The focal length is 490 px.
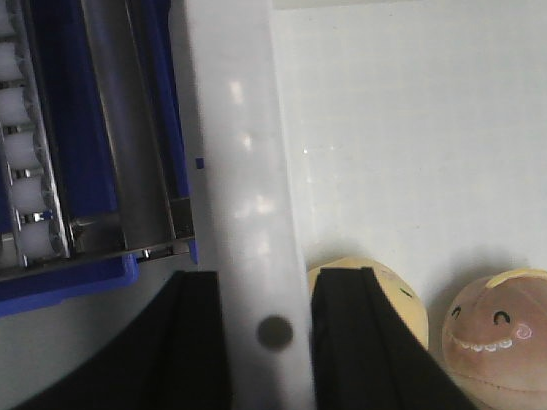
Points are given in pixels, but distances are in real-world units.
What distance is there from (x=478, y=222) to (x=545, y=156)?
0.222ft

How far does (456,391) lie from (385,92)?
0.28 m

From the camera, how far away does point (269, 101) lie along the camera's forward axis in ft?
0.28

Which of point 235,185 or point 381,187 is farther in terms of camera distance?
point 381,187

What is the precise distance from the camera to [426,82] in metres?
0.33

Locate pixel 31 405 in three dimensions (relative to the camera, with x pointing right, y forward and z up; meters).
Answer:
(-0.032, 0.068, -0.027)

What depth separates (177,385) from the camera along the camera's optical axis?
7.7cm

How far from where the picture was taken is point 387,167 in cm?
32.9

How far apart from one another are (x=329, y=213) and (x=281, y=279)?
243mm

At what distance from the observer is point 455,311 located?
295mm

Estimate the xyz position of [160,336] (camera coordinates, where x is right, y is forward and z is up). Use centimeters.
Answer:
(-1.9, 8.4, -2.2)

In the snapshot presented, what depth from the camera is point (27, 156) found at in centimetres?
38.4

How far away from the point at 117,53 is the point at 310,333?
0.34 metres

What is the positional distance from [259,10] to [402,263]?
270 millimetres

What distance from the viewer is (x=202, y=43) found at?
0.277 ft

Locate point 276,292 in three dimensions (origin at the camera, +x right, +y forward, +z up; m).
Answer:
(0.000, 0.078, -0.014)

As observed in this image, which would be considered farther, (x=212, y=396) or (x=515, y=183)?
(x=515, y=183)

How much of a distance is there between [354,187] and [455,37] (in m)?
0.12

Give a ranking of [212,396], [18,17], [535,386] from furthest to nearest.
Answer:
[18,17], [535,386], [212,396]

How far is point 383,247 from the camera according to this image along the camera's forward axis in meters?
0.33

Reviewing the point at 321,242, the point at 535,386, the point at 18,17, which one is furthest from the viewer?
the point at 18,17

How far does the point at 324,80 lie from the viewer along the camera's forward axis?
0.32 metres

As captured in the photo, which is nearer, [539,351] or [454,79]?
[539,351]
